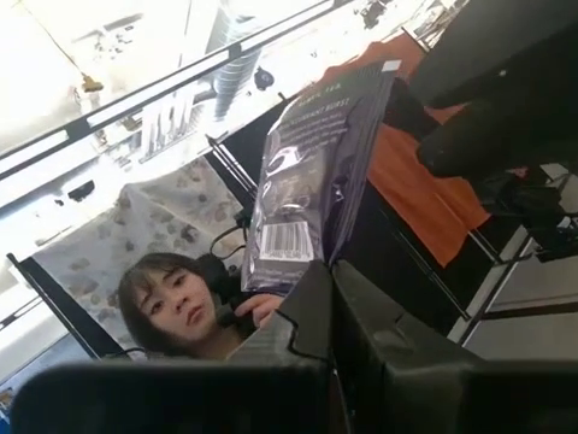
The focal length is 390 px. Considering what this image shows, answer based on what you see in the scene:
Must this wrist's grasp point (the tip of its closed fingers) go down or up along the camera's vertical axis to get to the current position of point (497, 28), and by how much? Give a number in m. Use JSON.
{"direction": "up", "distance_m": 0.062}

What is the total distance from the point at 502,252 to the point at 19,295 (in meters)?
3.68

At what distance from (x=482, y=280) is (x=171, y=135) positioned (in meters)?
2.45

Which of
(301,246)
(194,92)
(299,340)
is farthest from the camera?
(194,92)

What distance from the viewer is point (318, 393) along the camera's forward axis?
34 millimetres

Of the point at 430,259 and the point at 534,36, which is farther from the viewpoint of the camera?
the point at 430,259

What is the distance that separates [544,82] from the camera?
86 mm

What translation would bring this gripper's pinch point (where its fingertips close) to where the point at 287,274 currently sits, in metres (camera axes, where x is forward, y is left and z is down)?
(0.010, 0.014, -0.001)

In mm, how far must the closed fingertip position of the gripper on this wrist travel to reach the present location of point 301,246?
16

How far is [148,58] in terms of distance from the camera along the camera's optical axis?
2.68 metres

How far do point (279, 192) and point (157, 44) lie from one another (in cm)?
291.1

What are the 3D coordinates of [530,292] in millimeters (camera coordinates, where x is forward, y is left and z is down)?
(2095, -1325, 413)

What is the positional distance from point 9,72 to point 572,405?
2.84m

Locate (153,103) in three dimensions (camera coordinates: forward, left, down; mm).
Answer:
(2743, 944, -795)

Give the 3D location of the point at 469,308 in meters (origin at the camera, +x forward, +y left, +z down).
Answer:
(2.400, -1.124, 0.567)

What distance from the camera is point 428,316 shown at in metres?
2.29

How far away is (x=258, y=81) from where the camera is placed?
323.0cm

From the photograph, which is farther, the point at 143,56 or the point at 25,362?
the point at 25,362

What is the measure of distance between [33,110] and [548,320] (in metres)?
3.10

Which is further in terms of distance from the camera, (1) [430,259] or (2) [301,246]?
(1) [430,259]

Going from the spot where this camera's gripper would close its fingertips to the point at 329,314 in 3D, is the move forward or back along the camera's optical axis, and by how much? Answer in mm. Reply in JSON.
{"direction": "back", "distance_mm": 36}

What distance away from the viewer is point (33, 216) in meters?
2.71

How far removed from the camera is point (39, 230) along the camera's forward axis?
2.75m

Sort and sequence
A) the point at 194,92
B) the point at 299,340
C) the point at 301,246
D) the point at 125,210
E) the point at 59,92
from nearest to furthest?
the point at 299,340 → the point at 301,246 → the point at 125,210 → the point at 59,92 → the point at 194,92

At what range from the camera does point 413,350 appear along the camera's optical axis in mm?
60

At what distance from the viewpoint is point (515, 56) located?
82 millimetres

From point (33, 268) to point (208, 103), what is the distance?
78.18 inches
